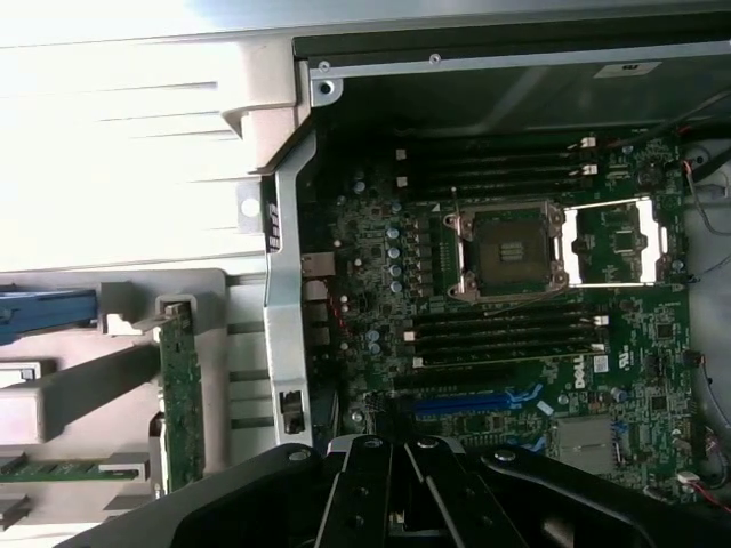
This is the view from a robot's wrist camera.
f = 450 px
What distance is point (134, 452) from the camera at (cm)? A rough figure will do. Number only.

36

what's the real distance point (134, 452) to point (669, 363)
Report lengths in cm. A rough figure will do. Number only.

44

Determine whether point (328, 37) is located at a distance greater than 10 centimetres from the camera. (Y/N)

Y

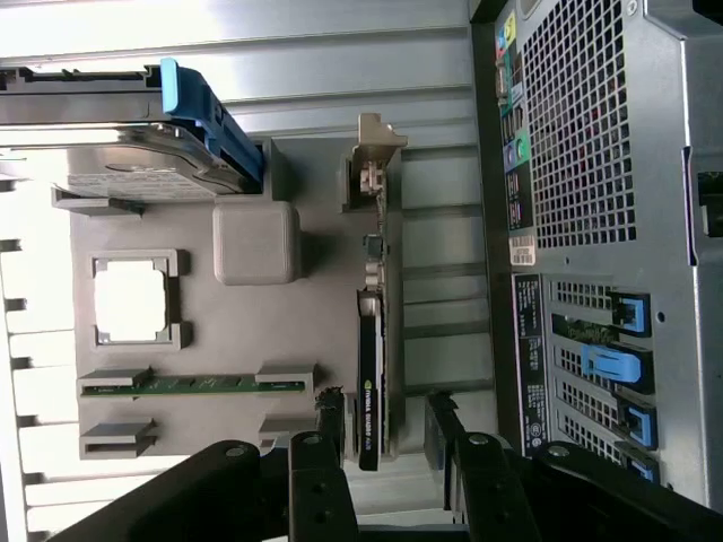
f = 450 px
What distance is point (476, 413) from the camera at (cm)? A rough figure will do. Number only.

30

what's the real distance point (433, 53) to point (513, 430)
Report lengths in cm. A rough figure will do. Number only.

26

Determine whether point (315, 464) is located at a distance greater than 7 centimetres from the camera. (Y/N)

Y

